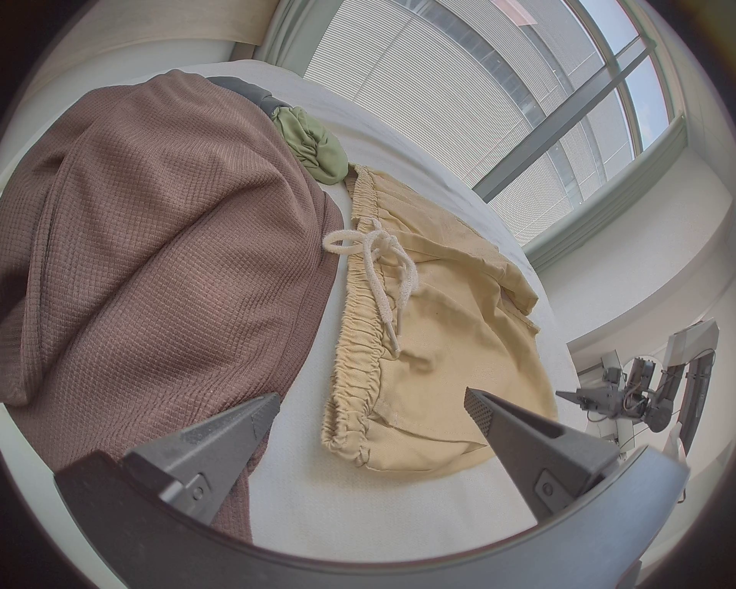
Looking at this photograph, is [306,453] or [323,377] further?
[323,377]

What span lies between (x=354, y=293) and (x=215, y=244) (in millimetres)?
91

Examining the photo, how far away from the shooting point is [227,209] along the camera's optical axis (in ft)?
0.303

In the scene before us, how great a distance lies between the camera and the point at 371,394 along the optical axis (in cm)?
10.9

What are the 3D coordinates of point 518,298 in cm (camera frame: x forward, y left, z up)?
(29.6, -26.2, -0.6)

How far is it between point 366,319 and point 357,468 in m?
0.096

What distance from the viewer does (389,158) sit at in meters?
0.396

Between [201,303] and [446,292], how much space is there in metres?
0.195

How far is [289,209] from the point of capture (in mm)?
121

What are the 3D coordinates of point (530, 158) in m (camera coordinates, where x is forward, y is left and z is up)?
(0.897, -1.056, 0.890)

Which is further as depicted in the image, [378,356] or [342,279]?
[342,279]

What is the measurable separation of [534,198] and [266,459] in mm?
1909

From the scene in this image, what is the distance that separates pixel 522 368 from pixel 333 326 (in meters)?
0.329

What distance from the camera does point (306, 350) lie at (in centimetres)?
12.0

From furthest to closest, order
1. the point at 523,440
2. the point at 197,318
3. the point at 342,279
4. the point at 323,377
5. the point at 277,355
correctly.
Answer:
1. the point at 342,279
2. the point at 323,377
3. the point at 277,355
4. the point at 197,318
5. the point at 523,440

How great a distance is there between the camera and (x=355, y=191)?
0.693 ft

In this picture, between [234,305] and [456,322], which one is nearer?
[234,305]

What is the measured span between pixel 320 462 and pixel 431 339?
5.29 inches

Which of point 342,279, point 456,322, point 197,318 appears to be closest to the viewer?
point 197,318

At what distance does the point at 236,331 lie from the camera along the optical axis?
8.5cm

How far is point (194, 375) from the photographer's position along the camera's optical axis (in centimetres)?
6.4

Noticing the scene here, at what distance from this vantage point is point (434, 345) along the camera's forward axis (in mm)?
178

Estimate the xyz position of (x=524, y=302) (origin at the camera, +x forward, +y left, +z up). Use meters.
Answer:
(0.299, -0.281, -0.013)
